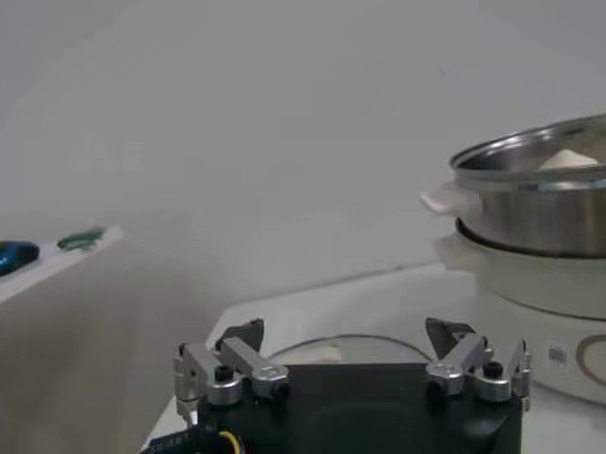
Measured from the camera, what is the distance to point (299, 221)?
73.4 cm

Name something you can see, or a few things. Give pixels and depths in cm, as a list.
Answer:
- steamer [593,198]: 28.1 cm

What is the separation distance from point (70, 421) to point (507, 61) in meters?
1.113

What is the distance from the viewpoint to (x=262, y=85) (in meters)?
0.669

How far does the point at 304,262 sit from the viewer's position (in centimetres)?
75.6

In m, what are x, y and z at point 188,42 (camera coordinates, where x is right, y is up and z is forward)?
(-0.182, 0.294, 0.657)

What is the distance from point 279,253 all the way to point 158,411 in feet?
1.483

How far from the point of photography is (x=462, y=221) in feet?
1.430

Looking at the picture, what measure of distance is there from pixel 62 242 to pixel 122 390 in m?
0.431

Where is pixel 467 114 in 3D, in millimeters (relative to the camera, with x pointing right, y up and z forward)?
(274, 188, 660)

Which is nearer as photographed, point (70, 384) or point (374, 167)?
point (374, 167)

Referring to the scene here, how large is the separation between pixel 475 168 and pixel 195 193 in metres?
0.472

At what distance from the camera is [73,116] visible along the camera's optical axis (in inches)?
27.60

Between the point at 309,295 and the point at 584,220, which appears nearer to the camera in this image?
the point at 584,220

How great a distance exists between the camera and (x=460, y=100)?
65.5 centimetres

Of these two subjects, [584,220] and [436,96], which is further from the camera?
[436,96]

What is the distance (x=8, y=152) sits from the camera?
72.5 centimetres

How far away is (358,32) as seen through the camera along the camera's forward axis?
63.7cm
